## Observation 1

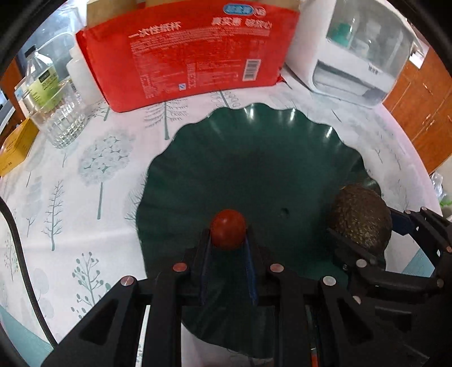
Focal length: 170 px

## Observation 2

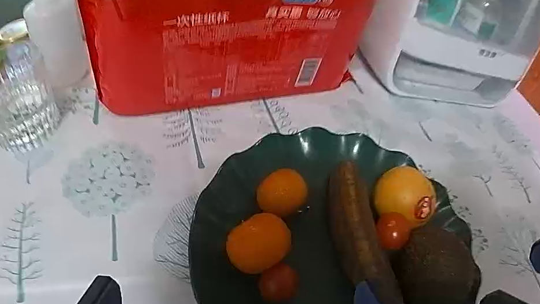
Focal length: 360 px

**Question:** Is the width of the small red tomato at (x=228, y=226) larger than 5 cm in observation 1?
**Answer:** no

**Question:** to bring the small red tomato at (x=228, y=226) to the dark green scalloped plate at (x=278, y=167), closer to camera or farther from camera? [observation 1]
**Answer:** farther

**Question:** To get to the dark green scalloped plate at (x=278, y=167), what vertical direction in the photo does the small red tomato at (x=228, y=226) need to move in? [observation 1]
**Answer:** up

